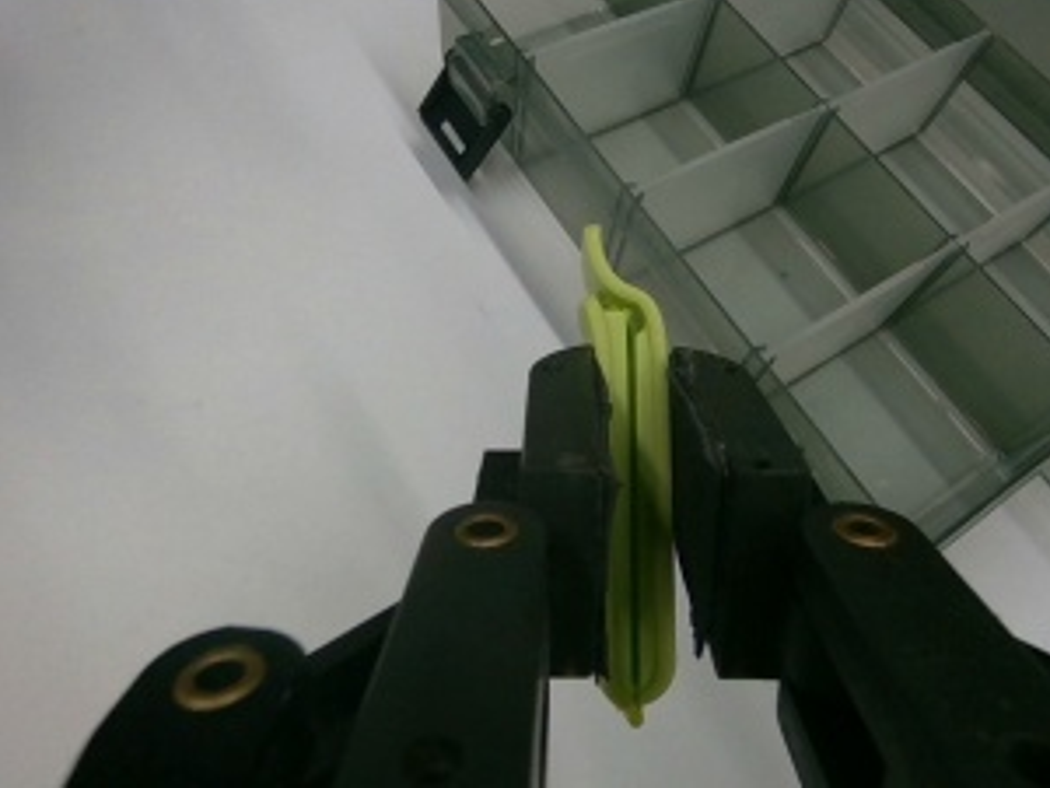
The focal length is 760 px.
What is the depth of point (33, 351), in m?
0.186
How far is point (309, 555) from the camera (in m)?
0.172
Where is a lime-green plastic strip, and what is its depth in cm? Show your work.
Pixel: (617, 316)
Edges: (621, 280), (646, 703)
Size in pixels = sqrt((646 - 621)^2 + (703 - 280)^2) = 424 px
True size: about 4.9 cm
Distance from the camera = focal length * true size / size in pixels = 760 * 4.9 / 424 = 8.8 cm
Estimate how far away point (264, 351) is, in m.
0.192
